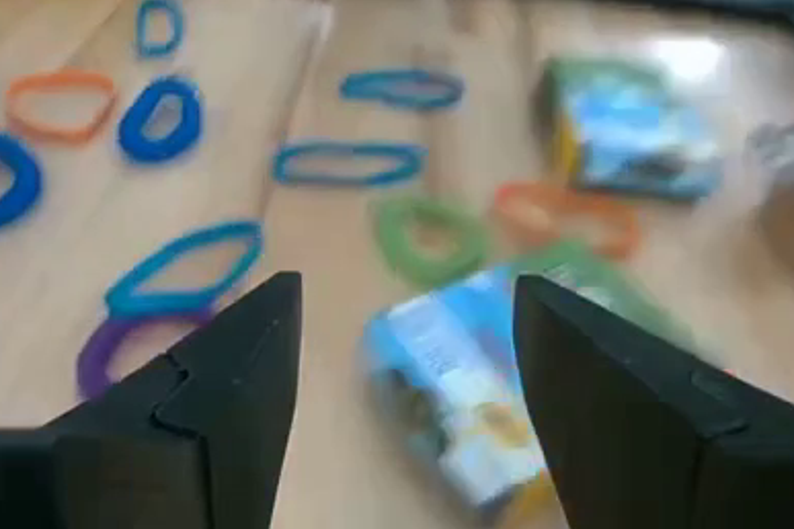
[INFO] the small printed box @ (438, 343) lateral displacement: right 16 mm
[INFO] the small printed box @ (438, 343) distance along gripper axis: 94 mm
